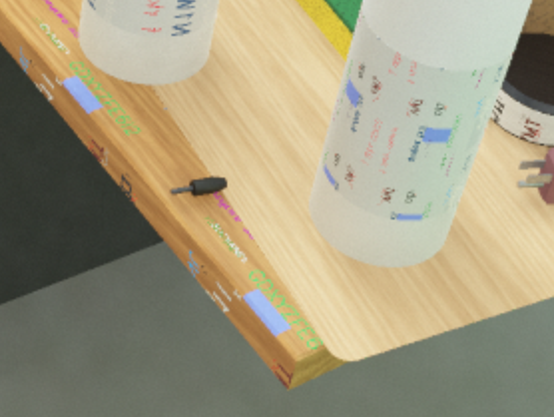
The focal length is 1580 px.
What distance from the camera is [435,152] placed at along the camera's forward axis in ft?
2.900

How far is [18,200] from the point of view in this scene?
5.982 ft

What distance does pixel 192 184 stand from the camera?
0.958 metres

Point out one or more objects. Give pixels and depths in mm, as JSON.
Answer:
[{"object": "bottle", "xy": [437, 26], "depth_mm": 822}, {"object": "can", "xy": [551, 92], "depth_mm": 1039}]

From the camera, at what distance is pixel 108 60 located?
3.345 feet

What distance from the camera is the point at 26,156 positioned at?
70.03 inches
